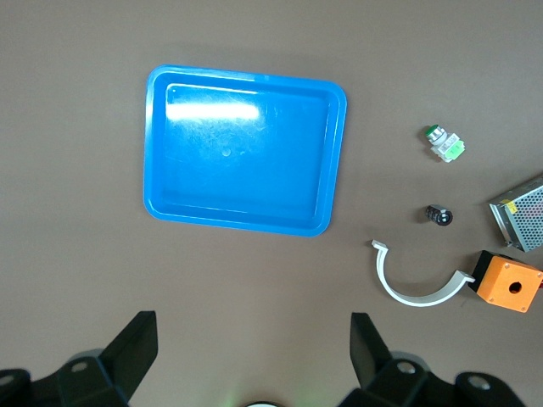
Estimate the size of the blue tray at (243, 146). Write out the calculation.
Physical size ≈ 33.2 cm
Edges: (145, 139), (338, 161)
Apparent size = √((338 − 145)² + (161 − 139)²) = 194 px
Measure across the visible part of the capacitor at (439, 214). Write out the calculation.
Physical size ≈ 4.8 cm
Edges: (427, 207), (450, 221)
Apparent size = √((450 − 427)² + (221 − 207)²) = 27 px
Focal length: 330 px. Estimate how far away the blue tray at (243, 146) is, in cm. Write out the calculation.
Distance = focal length × physical size / apparent size = 330 × 33.2 / 194 = 56.5 cm
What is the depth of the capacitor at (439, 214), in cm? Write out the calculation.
Distance = focal length × physical size / apparent size = 330 × 4.8 / 27 = 58.7 cm
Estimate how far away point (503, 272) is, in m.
0.551
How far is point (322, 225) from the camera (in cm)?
58.2
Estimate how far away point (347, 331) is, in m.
0.650
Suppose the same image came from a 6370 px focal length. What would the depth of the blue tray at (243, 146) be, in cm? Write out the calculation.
Distance = focal length × physical size / apparent size = 6370 × 33.2 / 194 = 1090.1 cm
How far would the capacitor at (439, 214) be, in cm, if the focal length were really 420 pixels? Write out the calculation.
Distance = focal length × physical size / apparent size = 420 × 4.8 / 27 = 74.7 cm
